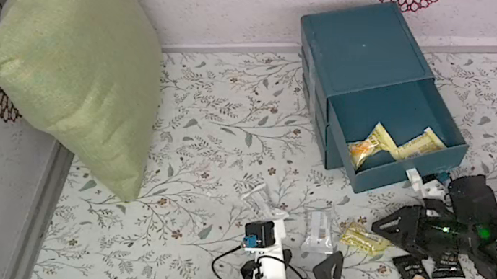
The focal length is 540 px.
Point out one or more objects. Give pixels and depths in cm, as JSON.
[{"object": "green pillow", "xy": [93, 81], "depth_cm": 86.5}]
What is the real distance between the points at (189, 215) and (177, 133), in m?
0.196
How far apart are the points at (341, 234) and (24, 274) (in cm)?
55.3
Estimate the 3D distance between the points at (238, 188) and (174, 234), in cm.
14.0
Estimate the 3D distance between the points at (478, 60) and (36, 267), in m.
0.984
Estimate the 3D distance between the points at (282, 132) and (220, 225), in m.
0.235
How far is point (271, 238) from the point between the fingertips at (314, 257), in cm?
12.5
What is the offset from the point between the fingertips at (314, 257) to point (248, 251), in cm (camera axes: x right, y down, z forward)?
-8.5, -3.7, -10.2
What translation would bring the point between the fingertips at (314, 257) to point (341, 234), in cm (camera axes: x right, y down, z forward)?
4.6, 0.2, 14.6
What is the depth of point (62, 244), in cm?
94.5
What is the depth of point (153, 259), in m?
0.924
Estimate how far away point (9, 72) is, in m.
0.730
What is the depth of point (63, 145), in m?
0.902
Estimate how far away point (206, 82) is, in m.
1.189
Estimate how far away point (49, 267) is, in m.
0.915
